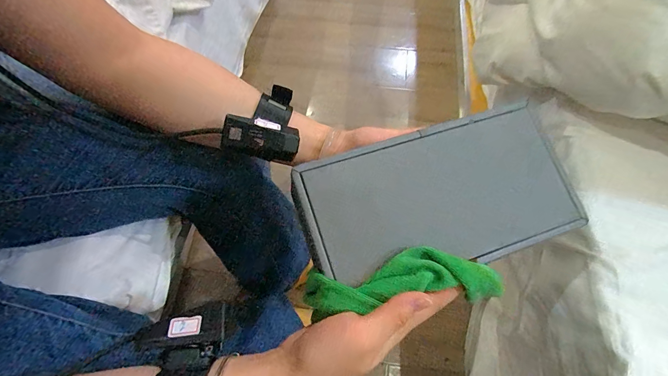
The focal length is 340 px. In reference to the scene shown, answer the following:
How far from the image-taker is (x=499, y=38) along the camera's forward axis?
45.4 centimetres

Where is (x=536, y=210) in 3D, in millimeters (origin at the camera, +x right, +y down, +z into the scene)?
(179, 20, 300)

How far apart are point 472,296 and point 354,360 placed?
10.0cm

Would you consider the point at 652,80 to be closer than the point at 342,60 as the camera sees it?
Yes

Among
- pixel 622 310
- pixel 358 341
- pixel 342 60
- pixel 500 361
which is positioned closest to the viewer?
pixel 358 341

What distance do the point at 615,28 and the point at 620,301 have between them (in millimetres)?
265

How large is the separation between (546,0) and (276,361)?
1.484ft

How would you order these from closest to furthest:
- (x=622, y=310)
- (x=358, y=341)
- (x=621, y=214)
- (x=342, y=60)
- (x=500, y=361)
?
1. (x=358, y=341)
2. (x=622, y=310)
3. (x=621, y=214)
4. (x=500, y=361)
5. (x=342, y=60)

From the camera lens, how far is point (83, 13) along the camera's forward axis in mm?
280

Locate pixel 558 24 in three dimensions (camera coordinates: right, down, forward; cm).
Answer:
(23.8, -17.4, 36.0)

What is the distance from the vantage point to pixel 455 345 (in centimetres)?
73.5

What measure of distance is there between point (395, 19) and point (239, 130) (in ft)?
3.051

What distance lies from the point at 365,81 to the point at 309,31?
24.5 cm

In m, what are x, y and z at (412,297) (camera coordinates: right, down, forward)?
(0.054, 0.075, 0.234)

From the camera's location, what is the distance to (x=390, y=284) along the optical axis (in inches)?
9.99

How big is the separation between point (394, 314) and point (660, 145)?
400mm

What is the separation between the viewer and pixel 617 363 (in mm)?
325

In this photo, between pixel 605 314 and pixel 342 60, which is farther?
pixel 342 60

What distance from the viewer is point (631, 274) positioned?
13.73 inches

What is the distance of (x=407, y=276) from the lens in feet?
0.837

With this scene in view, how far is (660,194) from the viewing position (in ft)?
1.246

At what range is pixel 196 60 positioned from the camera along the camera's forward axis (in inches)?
13.34

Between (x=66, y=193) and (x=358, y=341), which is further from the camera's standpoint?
(x=66, y=193)
